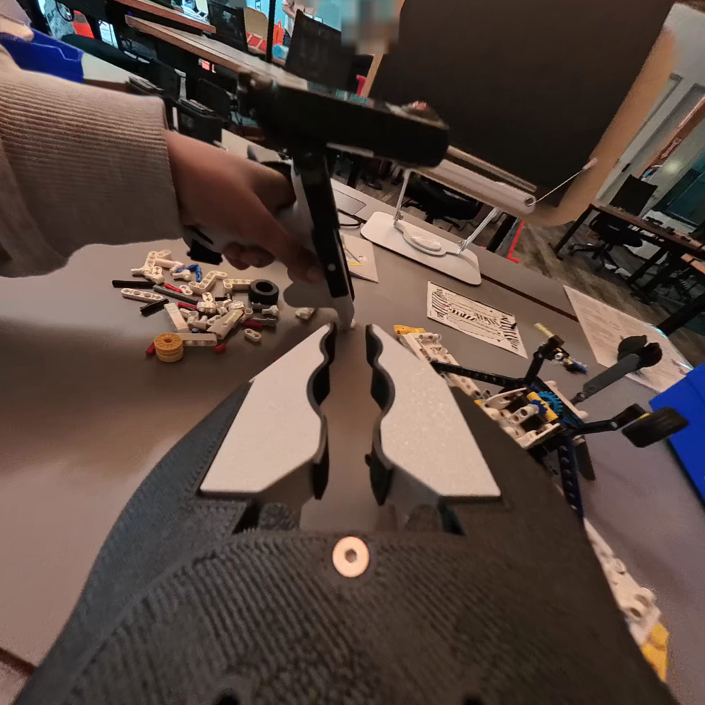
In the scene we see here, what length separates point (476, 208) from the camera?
2.009 m

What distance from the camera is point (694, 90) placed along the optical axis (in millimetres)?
4996

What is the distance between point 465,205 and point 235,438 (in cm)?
228.5

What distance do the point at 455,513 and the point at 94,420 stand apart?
0.212m

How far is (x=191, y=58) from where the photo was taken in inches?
66.56

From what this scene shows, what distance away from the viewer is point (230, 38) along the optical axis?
2975 millimetres

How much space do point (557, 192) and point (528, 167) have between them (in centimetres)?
5.0

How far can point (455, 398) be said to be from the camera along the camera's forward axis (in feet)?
0.293

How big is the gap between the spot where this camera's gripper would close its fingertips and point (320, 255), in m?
0.083

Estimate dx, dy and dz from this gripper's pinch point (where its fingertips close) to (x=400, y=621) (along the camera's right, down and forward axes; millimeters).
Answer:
(7, 53, -110)

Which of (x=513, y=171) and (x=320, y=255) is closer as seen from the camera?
(x=320, y=255)

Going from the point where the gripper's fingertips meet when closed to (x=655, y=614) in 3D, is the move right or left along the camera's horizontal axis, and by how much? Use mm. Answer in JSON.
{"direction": "right", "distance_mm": 191}

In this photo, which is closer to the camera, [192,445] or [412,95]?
[192,445]

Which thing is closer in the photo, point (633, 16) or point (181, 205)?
point (181, 205)

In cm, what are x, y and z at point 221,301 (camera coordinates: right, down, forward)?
(-12.2, -4.7, 27.4)

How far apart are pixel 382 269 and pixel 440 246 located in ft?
0.661

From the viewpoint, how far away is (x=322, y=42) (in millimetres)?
1980

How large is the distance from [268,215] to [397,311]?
205 millimetres

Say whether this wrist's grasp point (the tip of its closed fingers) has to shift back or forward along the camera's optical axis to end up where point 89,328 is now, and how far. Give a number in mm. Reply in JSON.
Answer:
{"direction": "forward", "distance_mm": 68}

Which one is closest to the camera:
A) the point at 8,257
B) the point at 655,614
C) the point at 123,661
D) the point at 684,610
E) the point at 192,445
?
the point at 123,661

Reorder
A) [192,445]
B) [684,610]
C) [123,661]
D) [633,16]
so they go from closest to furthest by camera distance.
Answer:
[123,661] → [192,445] → [684,610] → [633,16]

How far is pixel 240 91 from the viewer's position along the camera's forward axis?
0.165 metres

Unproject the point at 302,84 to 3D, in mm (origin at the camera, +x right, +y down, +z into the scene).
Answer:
(-28, -150, 166)

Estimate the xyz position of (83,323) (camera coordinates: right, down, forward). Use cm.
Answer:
(-20.1, -2.2, 22.1)

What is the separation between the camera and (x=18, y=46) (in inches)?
12.43

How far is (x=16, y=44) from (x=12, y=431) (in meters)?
0.432

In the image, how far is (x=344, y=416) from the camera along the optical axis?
236 mm
